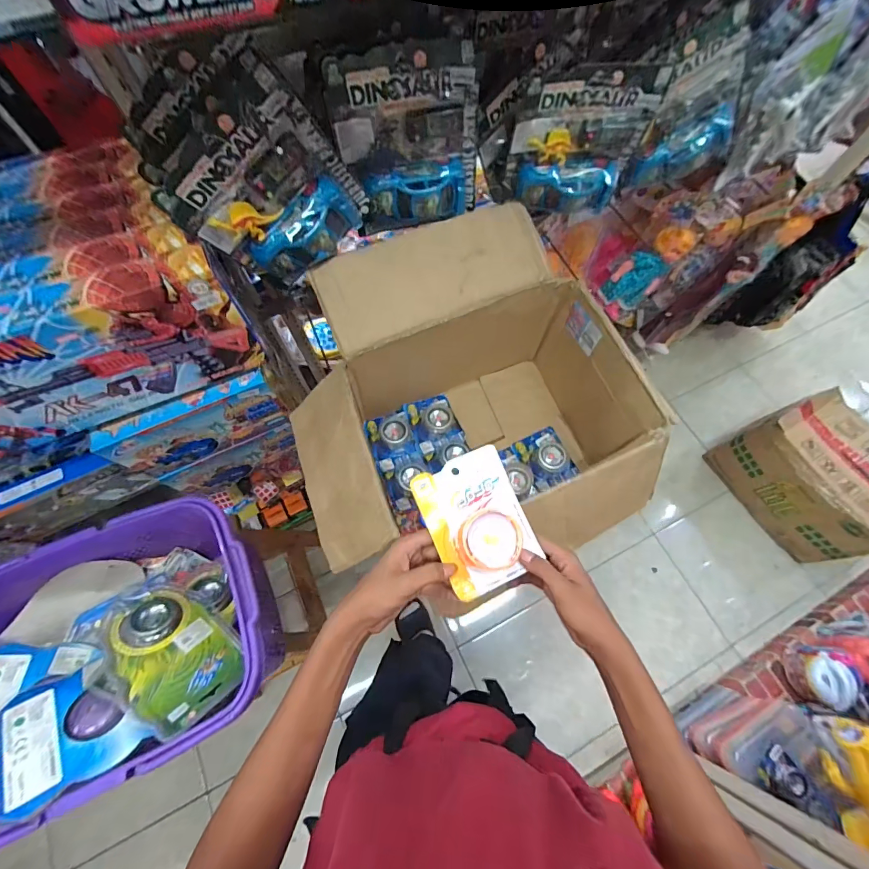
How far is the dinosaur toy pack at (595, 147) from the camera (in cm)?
59.4
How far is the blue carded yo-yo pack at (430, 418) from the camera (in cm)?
80.2
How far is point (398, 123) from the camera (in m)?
0.509
